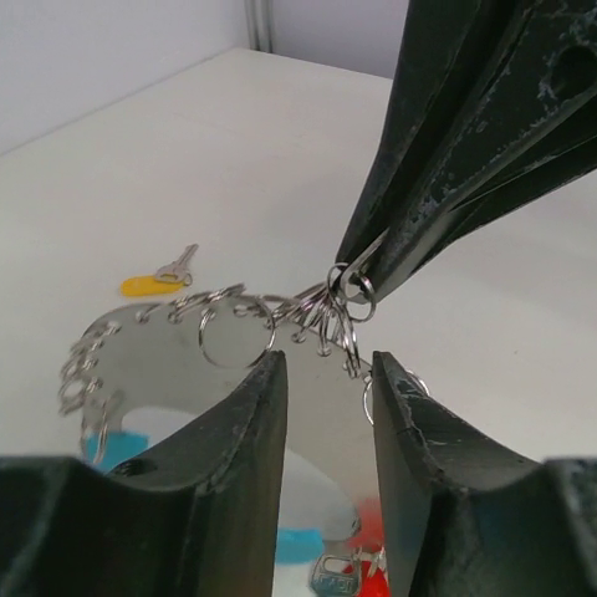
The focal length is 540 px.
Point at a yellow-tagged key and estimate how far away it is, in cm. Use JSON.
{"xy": [172, 276], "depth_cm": 41.0}
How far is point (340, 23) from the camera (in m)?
0.752
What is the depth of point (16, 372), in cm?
34.7
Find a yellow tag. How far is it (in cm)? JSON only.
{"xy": [139, 286], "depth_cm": 40.4}
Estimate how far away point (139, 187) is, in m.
0.510
